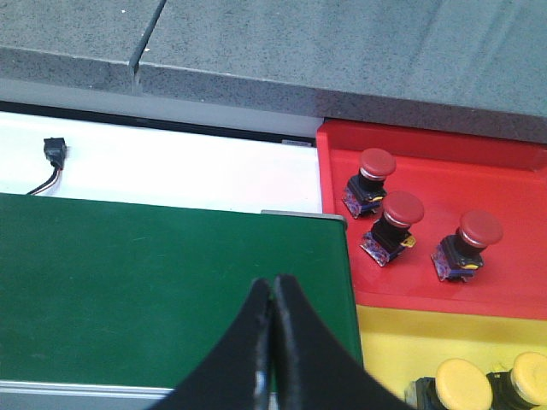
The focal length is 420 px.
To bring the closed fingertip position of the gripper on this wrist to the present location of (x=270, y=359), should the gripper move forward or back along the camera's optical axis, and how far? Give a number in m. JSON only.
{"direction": "back", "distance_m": 0.035}

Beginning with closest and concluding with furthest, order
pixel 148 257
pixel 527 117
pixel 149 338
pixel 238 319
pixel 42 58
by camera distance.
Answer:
pixel 238 319, pixel 149 338, pixel 148 257, pixel 42 58, pixel 527 117

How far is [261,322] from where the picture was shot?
0.087 meters

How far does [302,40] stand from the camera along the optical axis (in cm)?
53.0

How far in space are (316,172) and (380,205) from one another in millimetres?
86

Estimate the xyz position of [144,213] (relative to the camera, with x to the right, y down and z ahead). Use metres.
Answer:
(-0.106, 0.016, 0.354)

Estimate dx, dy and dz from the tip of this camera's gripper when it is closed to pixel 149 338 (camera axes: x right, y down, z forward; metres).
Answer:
(-0.086, 0.066, 0.172)

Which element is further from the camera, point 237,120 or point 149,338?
point 237,120

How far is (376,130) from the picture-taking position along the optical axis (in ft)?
1.682

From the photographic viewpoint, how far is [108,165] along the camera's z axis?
480 mm

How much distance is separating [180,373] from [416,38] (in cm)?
51.2

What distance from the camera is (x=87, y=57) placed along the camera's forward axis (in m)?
0.448

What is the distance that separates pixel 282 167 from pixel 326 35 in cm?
18.6

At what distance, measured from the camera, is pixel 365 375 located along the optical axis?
2.74 inches

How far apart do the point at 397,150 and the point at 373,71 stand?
4.12 inches

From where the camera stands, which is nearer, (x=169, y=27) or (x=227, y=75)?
(x=227, y=75)

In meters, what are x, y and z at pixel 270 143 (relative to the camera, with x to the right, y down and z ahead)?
(-0.001, -0.066, 0.538)

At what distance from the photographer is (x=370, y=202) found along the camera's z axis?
1.465 ft

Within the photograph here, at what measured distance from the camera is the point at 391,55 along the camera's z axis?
53.4cm

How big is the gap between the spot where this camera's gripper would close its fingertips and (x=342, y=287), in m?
0.228

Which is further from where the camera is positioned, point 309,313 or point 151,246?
point 151,246

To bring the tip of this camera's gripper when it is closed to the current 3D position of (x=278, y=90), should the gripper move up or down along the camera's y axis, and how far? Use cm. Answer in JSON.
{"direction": "up", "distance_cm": 14.9}

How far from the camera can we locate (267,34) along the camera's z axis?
0.529 m

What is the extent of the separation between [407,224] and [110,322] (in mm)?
257

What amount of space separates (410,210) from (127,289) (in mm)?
249

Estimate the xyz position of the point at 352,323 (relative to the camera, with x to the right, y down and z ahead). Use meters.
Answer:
(0.061, 0.096, 0.317)

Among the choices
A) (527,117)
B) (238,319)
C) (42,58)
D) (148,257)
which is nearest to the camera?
(238,319)
